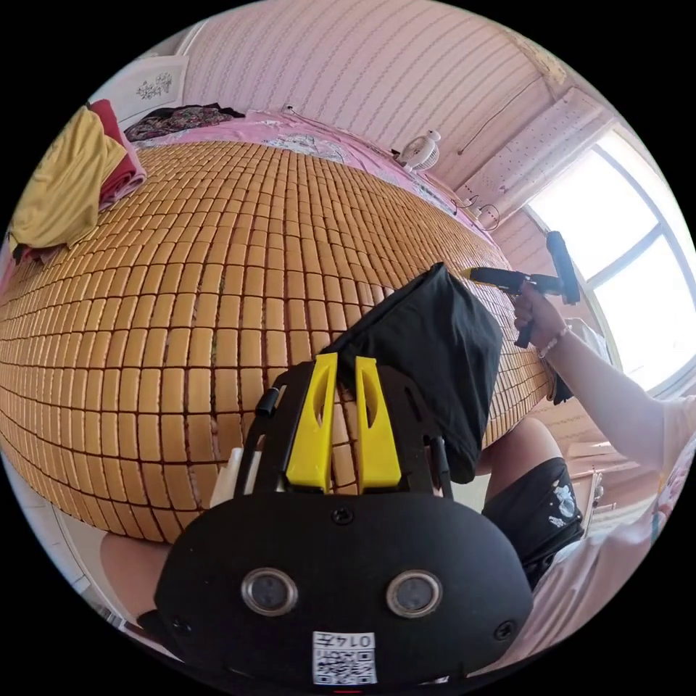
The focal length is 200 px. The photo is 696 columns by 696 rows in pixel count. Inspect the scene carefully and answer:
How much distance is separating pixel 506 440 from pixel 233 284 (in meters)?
0.615

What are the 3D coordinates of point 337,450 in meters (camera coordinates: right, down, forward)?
(-0.013, 0.093, 0.186)

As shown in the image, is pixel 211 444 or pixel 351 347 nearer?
pixel 211 444

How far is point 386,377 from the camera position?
103 millimetres

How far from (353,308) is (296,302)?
0.250 ft

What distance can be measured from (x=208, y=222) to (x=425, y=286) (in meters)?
0.369

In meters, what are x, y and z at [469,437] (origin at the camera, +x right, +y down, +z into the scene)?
(0.178, 0.125, 0.263)

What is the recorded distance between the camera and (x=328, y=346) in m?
0.222

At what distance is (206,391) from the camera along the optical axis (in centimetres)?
15.3

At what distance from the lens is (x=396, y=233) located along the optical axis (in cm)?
42.5

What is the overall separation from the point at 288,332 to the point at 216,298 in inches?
3.51

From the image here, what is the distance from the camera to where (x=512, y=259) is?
135.8 centimetres

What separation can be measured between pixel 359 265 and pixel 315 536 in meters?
0.329

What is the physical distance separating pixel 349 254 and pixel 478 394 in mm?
319

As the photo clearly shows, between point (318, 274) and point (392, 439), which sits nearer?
point (392, 439)

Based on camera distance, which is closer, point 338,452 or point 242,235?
point 338,452

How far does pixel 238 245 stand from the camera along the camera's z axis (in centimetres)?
22.1

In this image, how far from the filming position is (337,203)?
0.373 m

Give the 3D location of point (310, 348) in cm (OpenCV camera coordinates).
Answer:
(-4.4, -0.6, 21.8)

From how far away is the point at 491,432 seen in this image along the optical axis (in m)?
0.307

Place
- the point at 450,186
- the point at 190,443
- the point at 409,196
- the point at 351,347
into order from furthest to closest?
1. the point at 450,186
2. the point at 409,196
3. the point at 351,347
4. the point at 190,443

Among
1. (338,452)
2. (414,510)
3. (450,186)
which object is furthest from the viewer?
(450,186)

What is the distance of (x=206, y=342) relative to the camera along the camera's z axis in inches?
6.58
